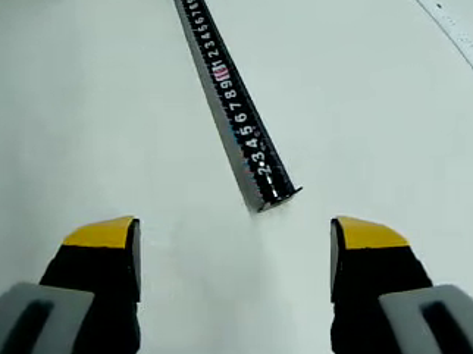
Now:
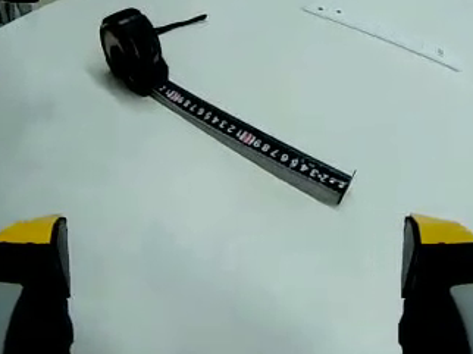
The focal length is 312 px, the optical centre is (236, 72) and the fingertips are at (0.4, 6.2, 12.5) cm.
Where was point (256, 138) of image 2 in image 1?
[228, 78]
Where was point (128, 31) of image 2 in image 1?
out of view
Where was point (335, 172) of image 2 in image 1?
[281, 172]
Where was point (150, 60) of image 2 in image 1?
out of view
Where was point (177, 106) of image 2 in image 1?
[182, 4]
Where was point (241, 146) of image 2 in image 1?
[208, 78]
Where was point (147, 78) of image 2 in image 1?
out of view
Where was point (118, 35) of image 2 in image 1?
out of view
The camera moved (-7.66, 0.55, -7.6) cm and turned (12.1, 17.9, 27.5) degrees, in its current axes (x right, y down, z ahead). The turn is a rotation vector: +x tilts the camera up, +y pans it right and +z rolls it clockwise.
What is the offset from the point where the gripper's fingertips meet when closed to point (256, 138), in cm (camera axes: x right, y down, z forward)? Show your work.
In image 1: (228, 78)
Lens distortion: small
With the camera's turn undone = (228, 78) rotated by (-12.1, -17.9, -27.5) degrees = (149, 173)
Disparity in x = 149 - 256 = -107 px
Pixels from centre = 149 - 236 = -87 px
Depth = (focal length * move right - pixels from centre * move ahead) / disparity = (312 * (-7.66) - (-87) * (-7.6)) / (-107) = (-2389.92 - 661.2) / (-107) = -3051.12 / (-107) = 28.5 cm
Right of the camera: about 1.9 cm
Down from the camera: about 6.2 cm
Offset = (right, down, depth) - fingertips = (1.9, 6.2, 28.5) - (0.4, 6.2, 12.5) = (1.5, 0.0, 16.0) cm
Between the fingers? no
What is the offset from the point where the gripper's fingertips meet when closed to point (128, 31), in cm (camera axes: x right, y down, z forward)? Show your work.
In image 1: out of view, so can't triangulate
Depth: about 32.2 cm
Right of the camera: about -11.7 cm
Down from the camera: about -4.4 cm
Offset = (right, down, depth) - fingertips = (-11.7, -4.4, 32.2) - (0.4, 6.2, 12.5) = (-12.1, -10.6, 19.7) cm
Between the fingers? no
